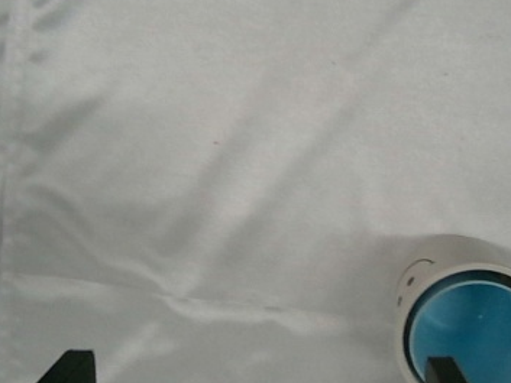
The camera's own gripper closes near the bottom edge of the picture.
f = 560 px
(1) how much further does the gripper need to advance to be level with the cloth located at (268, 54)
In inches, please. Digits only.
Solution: 9.8
